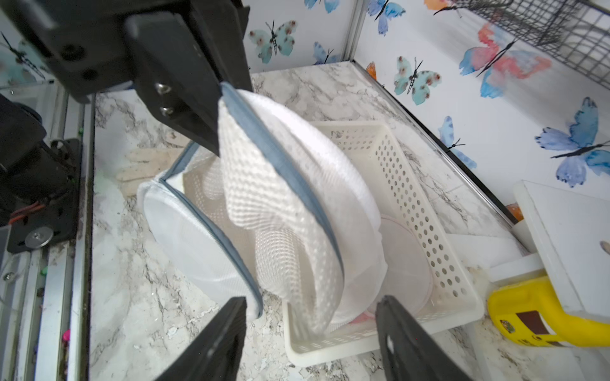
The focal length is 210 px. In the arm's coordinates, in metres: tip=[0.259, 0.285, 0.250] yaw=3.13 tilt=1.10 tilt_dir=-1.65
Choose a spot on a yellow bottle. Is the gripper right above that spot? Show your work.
Yellow bottle: at (528, 315)
Going straight down, the gripper lands at: (285, 336)
Gap right in the picture ≈ 0.311 m
Gap up in the picture ≈ 0.029 m
Picture right, in the arm's axes = (cos(yaw), sin(yaw)) = (cos(3.13), sin(3.13)) = (-1.000, 0.012)
Picture up, in the arm's axes = (-sin(yaw), cos(yaw)) = (-0.012, -1.000)
Move = gap right * picture right + gap up * picture up = 0.311 * (-1.000, 0.012) + 0.029 * (-0.012, -1.000) = (-0.311, -0.025) m
New position = tip + move = (0.259, 0.285) + (-0.311, -0.025) = (-0.052, 0.260) m
Distance to move = sqrt((-0.311)^2 + (-0.025)^2) = 0.312 m
Lined up (within 0.02 m)? 0.312 >= 0.02, so no
